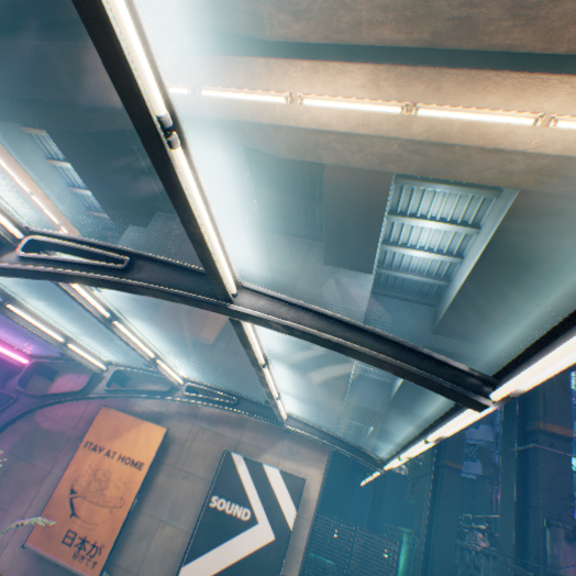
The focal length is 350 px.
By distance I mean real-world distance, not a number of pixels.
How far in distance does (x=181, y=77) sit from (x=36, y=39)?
4247 mm

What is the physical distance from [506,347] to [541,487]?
19.0ft

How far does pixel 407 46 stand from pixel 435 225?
24.1ft

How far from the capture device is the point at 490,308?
47.1ft

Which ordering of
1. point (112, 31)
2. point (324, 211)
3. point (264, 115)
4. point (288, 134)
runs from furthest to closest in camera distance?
point (324, 211), point (288, 134), point (264, 115), point (112, 31)

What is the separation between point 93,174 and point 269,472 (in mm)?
13940

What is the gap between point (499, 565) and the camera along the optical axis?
14.1 meters

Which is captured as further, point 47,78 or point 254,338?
point 47,78

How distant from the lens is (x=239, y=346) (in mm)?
13662

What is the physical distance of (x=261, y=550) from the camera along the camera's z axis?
30.6ft

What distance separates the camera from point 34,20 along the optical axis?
935cm

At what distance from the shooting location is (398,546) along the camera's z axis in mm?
43014

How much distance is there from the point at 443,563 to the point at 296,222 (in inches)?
986

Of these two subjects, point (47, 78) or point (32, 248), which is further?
point (47, 78)

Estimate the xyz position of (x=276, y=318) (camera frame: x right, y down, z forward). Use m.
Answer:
(-0.14, 0.37, 4.19)

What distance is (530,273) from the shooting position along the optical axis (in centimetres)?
1218

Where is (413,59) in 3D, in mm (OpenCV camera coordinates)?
(2374, -4301, 7014)

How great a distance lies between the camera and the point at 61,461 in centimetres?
1183

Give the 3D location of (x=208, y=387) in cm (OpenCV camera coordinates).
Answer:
(-263, 329, 1131)

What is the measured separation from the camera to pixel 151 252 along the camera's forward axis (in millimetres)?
16721

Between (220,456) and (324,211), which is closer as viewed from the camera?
(220,456)

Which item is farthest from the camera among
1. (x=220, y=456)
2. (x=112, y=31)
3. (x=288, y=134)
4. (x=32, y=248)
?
(x=220, y=456)

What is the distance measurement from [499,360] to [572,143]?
1171 centimetres
